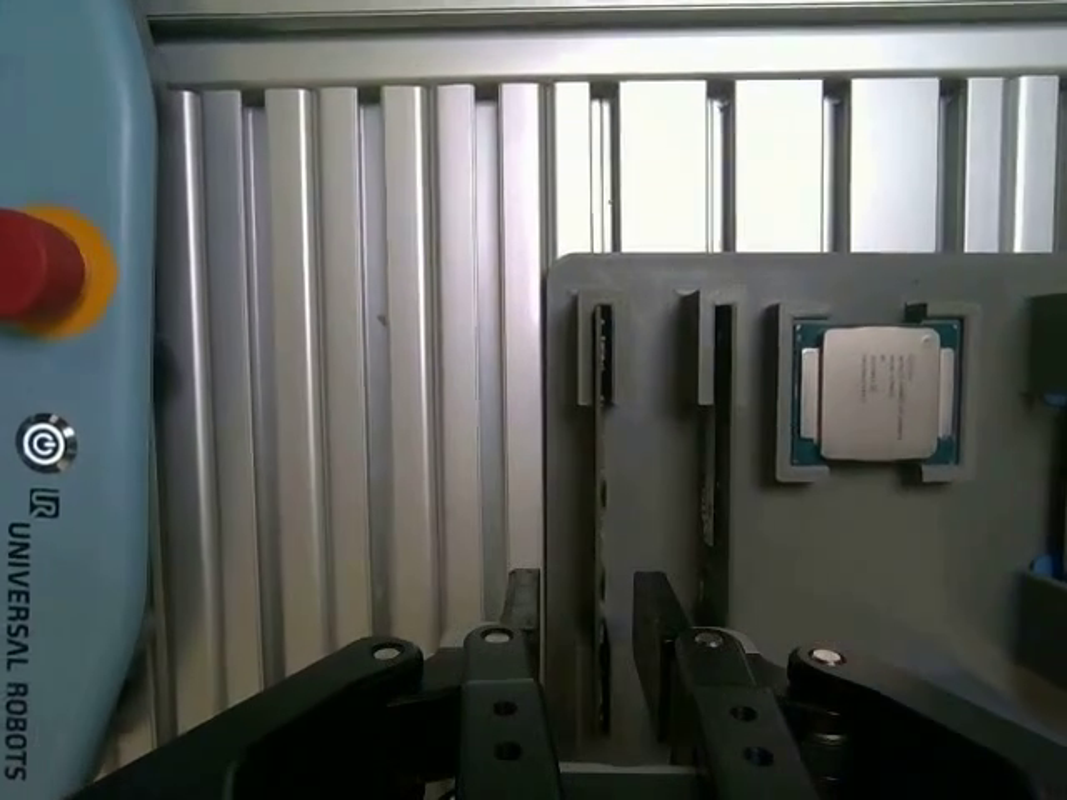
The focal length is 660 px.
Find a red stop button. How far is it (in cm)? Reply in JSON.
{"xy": [42, 265], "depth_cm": 16.7}
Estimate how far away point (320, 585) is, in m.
0.231
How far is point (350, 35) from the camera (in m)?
0.223
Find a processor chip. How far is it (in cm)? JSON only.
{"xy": [879, 390], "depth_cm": 20.5}
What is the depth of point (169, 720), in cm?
23.6
